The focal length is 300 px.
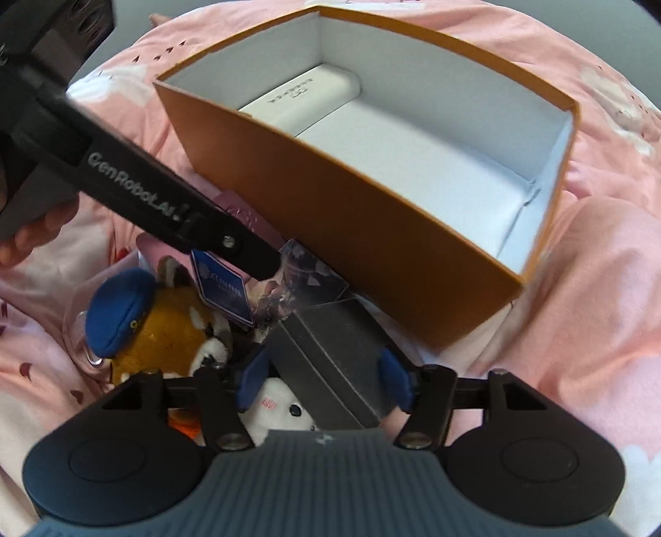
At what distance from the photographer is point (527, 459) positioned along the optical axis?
4.5 cm

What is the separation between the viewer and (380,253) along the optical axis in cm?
17.4

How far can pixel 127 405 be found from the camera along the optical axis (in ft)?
0.22

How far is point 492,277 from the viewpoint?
4.69 inches

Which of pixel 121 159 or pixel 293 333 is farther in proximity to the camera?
pixel 293 333

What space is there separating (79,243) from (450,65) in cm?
39.1

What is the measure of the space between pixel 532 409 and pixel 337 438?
56 millimetres

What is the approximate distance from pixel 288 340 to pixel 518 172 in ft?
0.99

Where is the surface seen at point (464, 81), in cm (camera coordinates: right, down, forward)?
(13.9, -19.6, 23.7)

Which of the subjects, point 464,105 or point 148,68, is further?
point 148,68

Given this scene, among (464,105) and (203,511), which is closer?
(203,511)

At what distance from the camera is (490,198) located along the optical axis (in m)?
0.26

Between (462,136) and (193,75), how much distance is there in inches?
11.18

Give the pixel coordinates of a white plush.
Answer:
(281,408)

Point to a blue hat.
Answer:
(118, 311)

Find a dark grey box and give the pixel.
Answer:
[330, 350]

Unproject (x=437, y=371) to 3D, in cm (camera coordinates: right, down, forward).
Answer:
(3.7, 3.0, 9.2)

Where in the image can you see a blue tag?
(223, 289)

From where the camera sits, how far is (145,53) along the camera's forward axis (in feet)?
1.12

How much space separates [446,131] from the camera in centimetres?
30.4

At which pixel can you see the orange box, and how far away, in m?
(351, 206), 0.157 m

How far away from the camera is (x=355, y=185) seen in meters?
0.14
